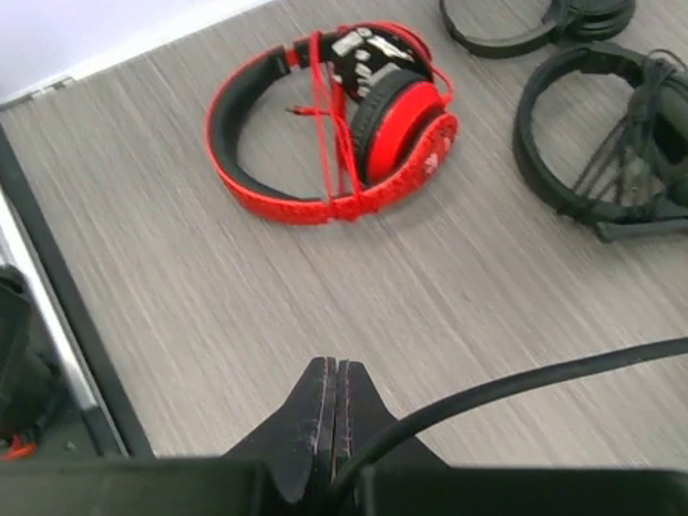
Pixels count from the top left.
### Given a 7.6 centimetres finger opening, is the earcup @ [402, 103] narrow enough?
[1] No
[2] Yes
[2] Yes

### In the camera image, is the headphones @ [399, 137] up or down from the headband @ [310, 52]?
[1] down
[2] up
[1] down

